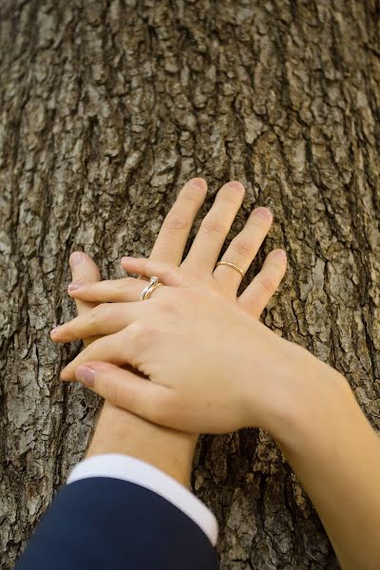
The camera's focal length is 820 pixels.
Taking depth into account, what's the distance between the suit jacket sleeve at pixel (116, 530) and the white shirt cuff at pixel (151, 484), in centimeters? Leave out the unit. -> 3.9
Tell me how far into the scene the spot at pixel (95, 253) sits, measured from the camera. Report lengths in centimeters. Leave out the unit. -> 69.8
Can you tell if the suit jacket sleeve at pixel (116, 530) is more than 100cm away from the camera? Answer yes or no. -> No.
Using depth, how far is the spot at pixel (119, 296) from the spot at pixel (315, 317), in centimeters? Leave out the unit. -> 16.7
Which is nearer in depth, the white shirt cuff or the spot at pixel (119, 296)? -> white shirt cuff
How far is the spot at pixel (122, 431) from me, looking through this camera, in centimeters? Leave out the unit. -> 56.9
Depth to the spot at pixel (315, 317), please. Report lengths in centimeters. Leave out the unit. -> 67.8
